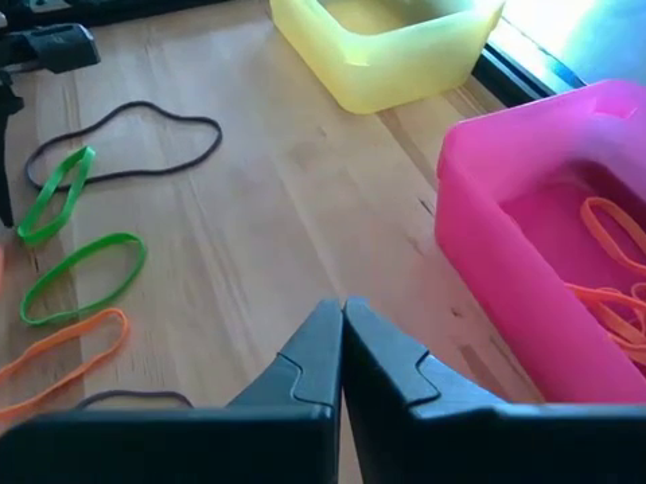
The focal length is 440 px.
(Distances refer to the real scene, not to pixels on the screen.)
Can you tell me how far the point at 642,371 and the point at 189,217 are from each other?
0.249 metres

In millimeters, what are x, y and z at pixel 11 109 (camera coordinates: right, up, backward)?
(-164, 70, -221)

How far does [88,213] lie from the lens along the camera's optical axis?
0.877 feet

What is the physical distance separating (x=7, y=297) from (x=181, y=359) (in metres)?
0.108

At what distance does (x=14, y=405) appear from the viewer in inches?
7.78

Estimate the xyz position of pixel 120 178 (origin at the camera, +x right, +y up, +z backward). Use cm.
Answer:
(-13.6, 4.3, -28.6)

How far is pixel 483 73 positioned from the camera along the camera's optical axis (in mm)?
345

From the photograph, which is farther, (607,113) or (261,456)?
(607,113)

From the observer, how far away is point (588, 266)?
248 millimetres

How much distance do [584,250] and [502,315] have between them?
0.260 ft

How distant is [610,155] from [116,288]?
29.6 centimetres

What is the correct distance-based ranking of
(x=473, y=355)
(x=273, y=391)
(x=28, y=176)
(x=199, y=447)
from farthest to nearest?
(x=28, y=176)
(x=473, y=355)
(x=273, y=391)
(x=199, y=447)

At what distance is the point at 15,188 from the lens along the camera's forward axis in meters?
0.279

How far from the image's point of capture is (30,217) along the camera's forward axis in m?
0.261

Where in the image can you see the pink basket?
[497,190]

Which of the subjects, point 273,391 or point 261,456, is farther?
point 273,391

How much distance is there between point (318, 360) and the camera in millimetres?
71

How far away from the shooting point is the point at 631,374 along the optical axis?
14.8 centimetres
